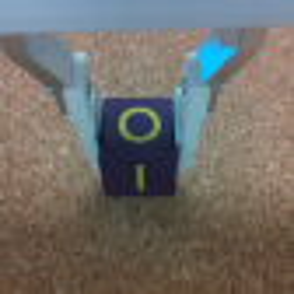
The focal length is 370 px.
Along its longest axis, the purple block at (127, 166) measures 0.050 m.
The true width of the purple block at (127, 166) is 0.034 m.
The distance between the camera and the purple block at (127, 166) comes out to 0.184 m.
